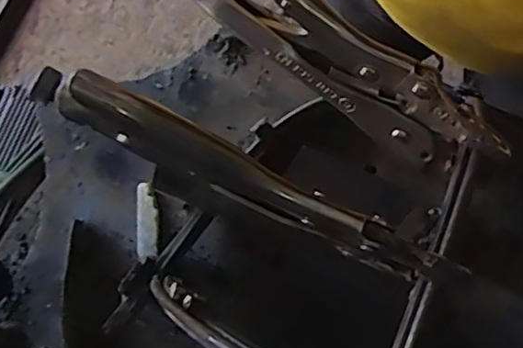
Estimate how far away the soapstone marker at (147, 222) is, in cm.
36.8
